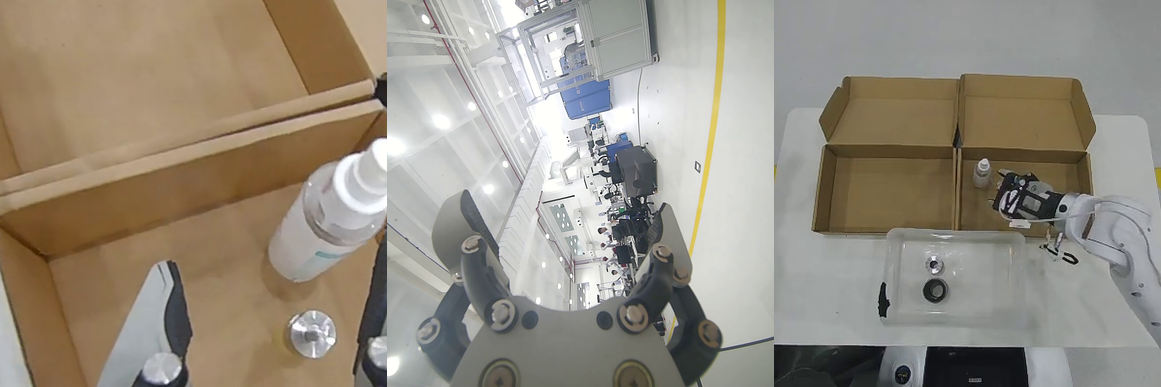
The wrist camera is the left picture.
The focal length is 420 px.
> Which has the larger distance to the camera, the surface at 52,372 or the surface at 382,22? Answer in JSON.
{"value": "surface at 382,22"}
> Is the surface at 194,154 less than 10 centimetres out from the lens? Answer in JSON.
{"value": false}
> How far does the camera sit from the surface at 255,383 (cm)? Answer in JSON.
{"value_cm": 23.5}
> Tell me the distance between the camera and the surface at 383,89. (Unit: cm) Answer in JSON.
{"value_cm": 23.8}
> What's the straight distance from the surface at 52,372 over to the surface at 293,375 (cm)? Answer in JSON.
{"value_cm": 13.3}
